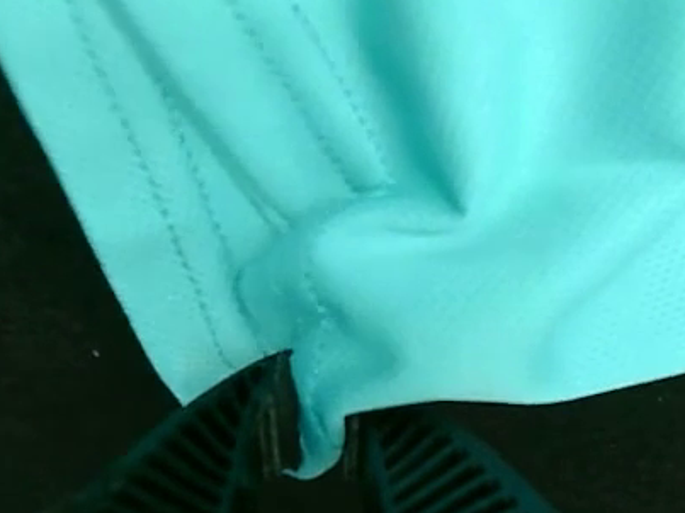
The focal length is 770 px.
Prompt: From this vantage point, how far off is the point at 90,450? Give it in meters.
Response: Its depth is about 0.159 m.

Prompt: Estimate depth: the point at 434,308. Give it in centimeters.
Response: Depth: 12.7 cm.

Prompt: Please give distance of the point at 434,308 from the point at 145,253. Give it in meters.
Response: My estimate is 0.048 m.

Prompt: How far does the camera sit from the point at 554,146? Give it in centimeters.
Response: I'd estimate 12.5 cm.

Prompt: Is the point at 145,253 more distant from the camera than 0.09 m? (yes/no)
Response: yes

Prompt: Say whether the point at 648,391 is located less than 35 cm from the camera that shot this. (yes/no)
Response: yes

